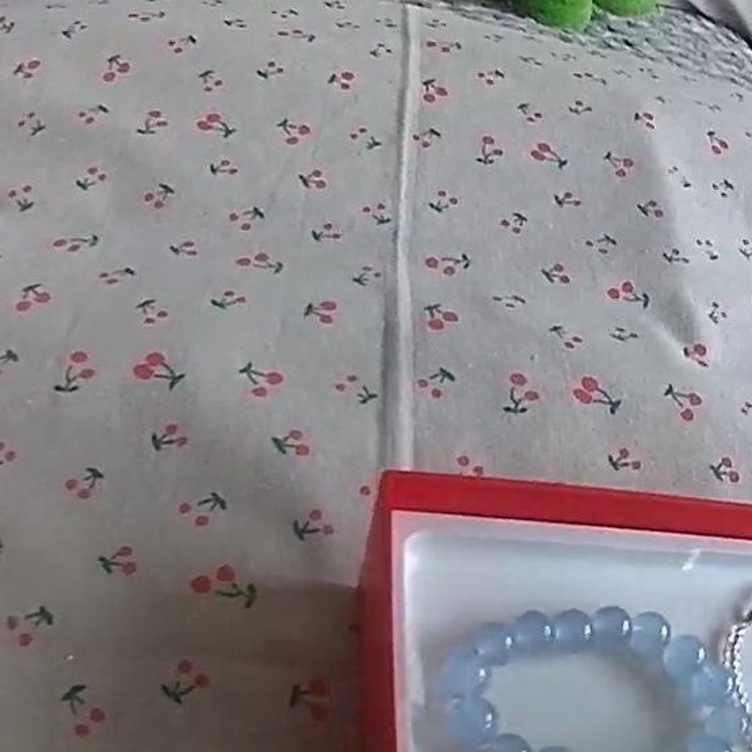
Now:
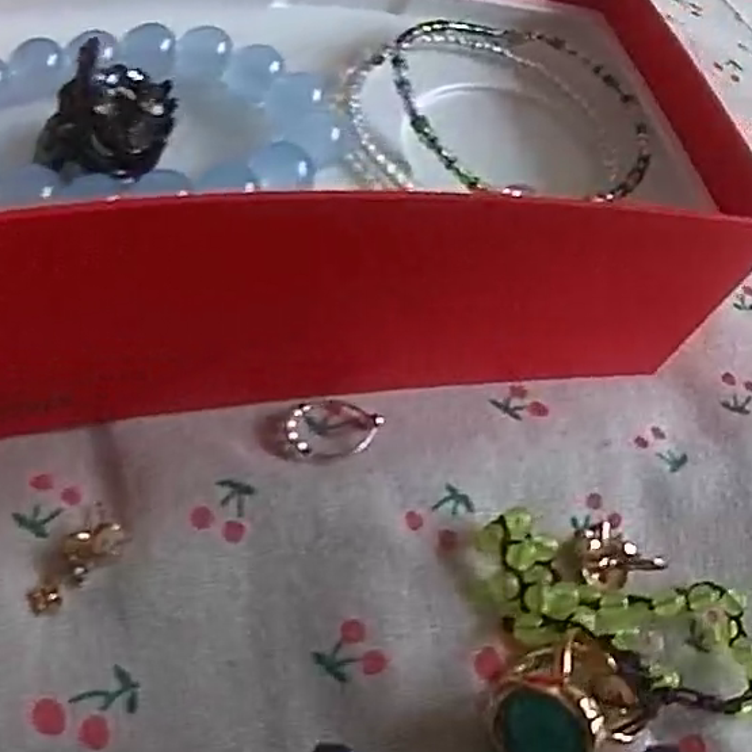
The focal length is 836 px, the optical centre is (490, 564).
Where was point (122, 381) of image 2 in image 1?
out of view
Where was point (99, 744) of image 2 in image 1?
out of view
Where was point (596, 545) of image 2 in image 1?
out of view
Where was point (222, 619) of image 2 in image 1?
out of view
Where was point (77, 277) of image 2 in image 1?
out of view
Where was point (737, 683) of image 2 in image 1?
out of view
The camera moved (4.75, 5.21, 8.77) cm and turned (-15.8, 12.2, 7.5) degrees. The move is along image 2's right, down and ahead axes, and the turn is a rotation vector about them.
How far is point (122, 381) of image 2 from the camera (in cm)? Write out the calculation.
In image 1: out of view, so can't triangulate
Depth ≈ 13.1 cm
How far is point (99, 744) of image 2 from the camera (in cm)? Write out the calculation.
In image 1: out of view, so can't triangulate
Depth ≈ 12.1 cm
